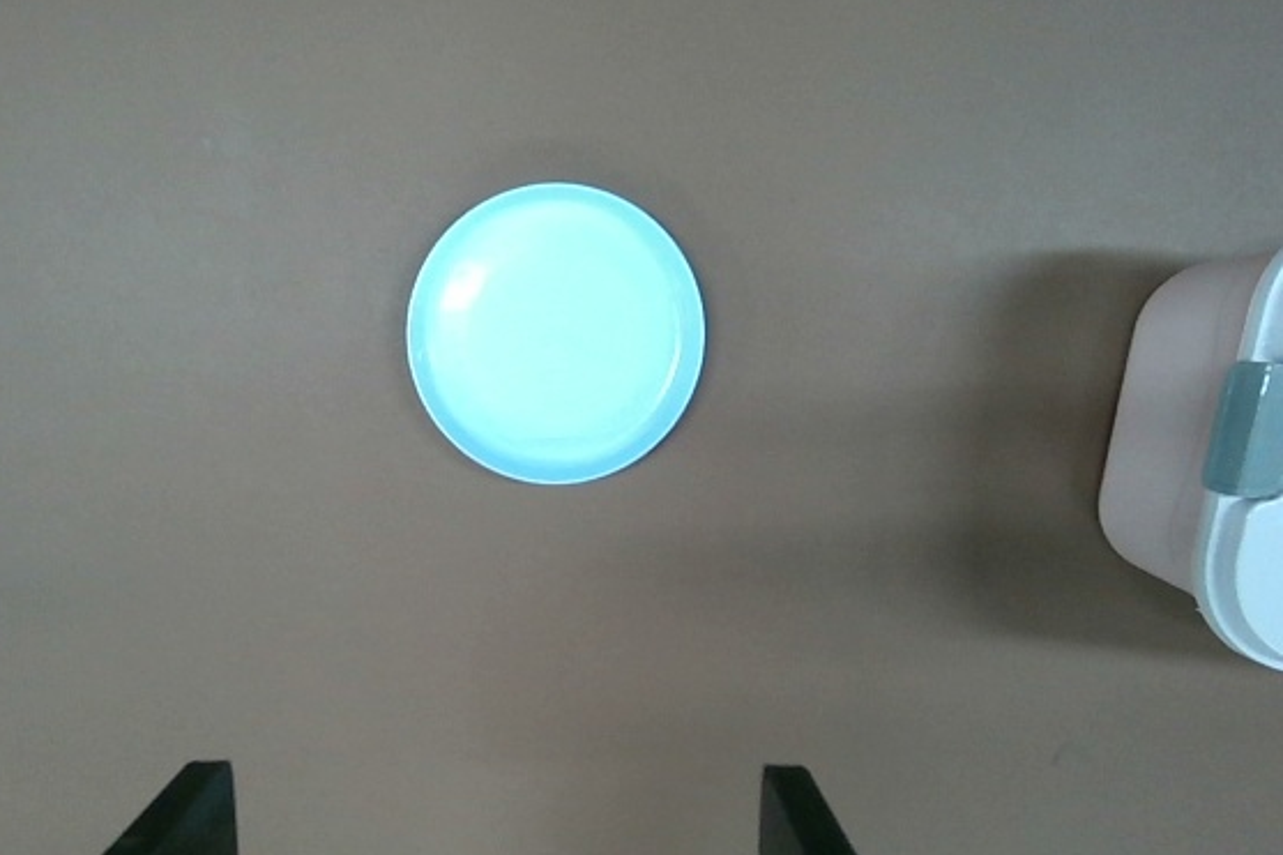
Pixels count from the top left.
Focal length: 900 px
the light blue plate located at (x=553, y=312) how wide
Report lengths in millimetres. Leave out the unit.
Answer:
185
